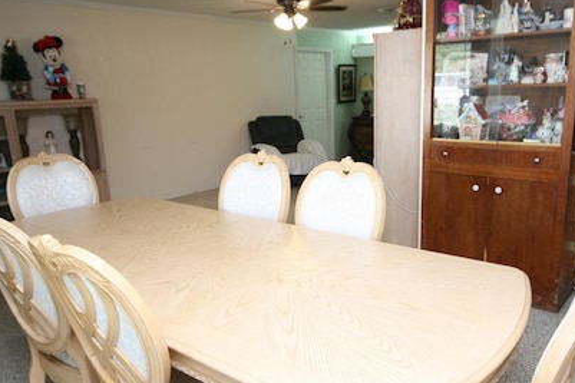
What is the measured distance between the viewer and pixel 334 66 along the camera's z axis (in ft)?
26.3

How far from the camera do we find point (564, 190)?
8.02 ft

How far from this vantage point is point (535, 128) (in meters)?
2.65

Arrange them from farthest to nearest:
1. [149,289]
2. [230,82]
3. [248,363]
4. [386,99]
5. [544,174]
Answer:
[230,82]
[386,99]
[544,174]
[149,289]
[248,363]

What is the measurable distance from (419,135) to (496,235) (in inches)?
33.4

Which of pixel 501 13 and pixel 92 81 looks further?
pixel 92 81

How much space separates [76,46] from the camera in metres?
4.89

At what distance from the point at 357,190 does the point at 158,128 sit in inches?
163

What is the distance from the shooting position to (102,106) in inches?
203

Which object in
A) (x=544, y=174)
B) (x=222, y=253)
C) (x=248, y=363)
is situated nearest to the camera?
(x=248, y=363)

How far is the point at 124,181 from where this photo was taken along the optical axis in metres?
5.42

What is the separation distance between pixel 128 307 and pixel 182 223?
119cm

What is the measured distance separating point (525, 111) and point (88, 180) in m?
2.69

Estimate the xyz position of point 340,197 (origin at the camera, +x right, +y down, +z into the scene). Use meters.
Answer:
(0.25, 0.03, 2.08)

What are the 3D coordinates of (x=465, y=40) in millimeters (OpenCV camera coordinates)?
(1095, -925, 2761)

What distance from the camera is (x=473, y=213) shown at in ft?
9.21

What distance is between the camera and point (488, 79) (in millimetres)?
2805

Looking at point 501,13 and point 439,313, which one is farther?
point 501,13

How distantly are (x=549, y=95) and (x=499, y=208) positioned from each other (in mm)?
723

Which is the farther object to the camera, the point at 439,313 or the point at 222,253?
the point at 222,253

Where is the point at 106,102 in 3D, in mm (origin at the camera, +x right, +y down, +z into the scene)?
(-1967, -974, 5190)

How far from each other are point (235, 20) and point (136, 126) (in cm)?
200

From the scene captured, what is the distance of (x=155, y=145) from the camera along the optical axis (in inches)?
222
